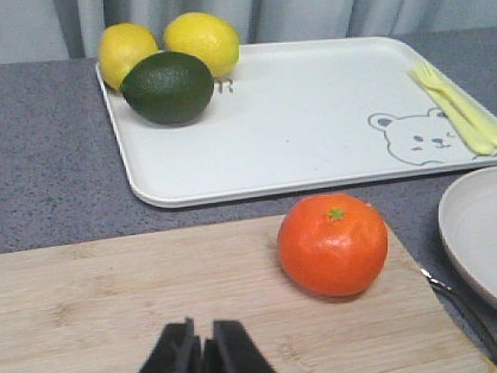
Prompt: Which way must the dark green fruit at (168, 87) move to be centred horizontally in the photo, right or left?
Response: right

Prompt: Can you confirm whether the dark green fruit at (168, 87) is wider than 20 centimeters? Return a boolean.
Response: false

Prompt: Could you work out how the lemon at (202, 36) must move to reach the dark green fruit at (168, 87), in terms of the camera's left/right, up/down and forward/back? In centimetres, please. A rough figure will do. Positive means right and down and forward.
Response: [-3, +7, -7]

